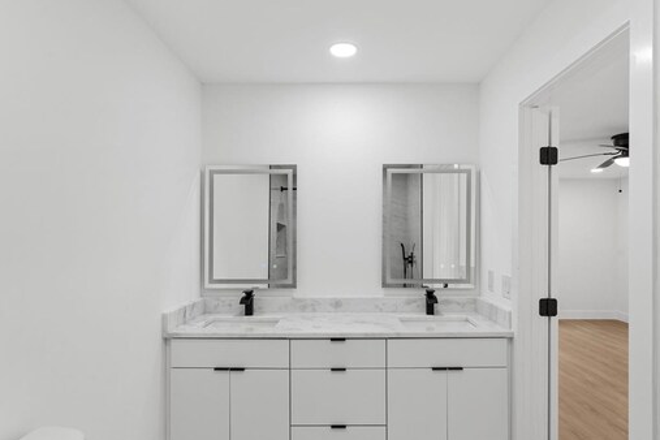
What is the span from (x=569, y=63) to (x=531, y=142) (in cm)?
53

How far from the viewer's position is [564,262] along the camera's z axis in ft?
22.0

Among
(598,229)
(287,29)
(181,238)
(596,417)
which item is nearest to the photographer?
(287,29)

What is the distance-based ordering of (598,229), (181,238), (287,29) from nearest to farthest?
(287,29) < (181,238) < (598,229)

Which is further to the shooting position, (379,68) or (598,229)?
(598,229)

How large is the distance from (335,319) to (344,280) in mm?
291

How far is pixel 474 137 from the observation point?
2.73 meters

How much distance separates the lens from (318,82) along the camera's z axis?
2.73m

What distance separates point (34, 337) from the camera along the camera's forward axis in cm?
130

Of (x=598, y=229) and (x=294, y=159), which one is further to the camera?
(x=598, y=229)

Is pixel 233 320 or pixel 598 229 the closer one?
pixel 233 320

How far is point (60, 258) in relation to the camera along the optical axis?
140cm

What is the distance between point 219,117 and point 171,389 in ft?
5.57

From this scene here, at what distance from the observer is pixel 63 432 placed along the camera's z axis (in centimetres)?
122

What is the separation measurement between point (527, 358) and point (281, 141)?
1.95 meters

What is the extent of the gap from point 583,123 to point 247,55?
3302mm

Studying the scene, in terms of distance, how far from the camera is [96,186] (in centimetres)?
161

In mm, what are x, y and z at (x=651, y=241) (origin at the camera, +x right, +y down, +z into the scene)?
(895, 60, 1115)

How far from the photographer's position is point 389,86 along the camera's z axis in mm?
2738

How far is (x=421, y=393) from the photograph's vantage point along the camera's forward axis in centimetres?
214

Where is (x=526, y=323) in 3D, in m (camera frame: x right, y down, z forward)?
(0.99, 0.52, 2.02)

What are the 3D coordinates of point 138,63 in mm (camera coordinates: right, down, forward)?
(-874, -716, 1935)

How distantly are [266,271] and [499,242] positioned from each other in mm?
1462
